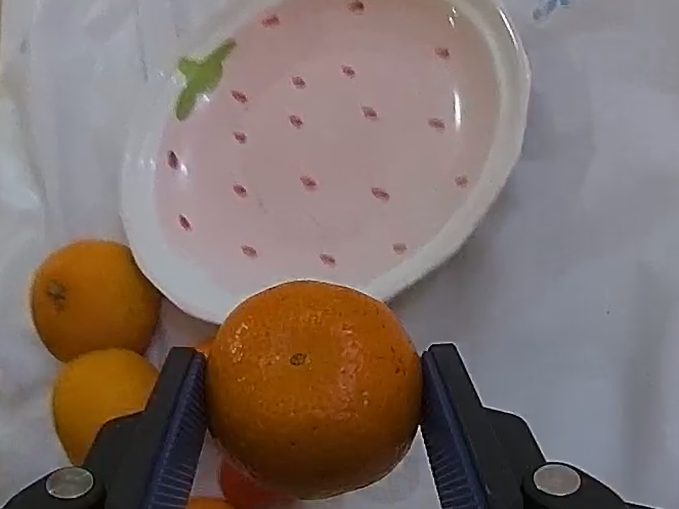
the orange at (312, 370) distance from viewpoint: 105 millimetres
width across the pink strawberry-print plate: 194 millimetres
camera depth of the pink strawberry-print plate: 298 millimetres
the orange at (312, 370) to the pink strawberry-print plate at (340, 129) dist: 203 millimetres
